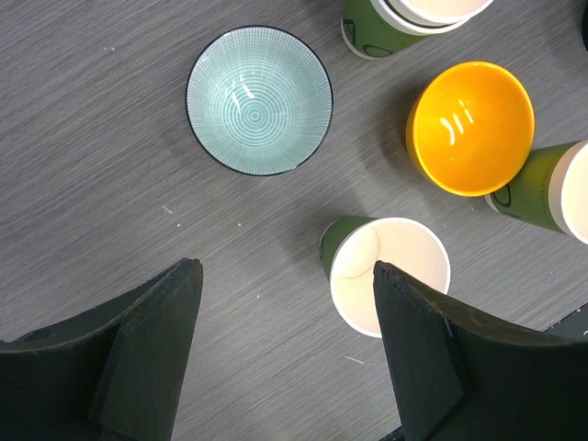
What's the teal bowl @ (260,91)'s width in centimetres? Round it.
My estimate is 11 centimetres.

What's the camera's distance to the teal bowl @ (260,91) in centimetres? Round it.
Roughly 31 centimetres.

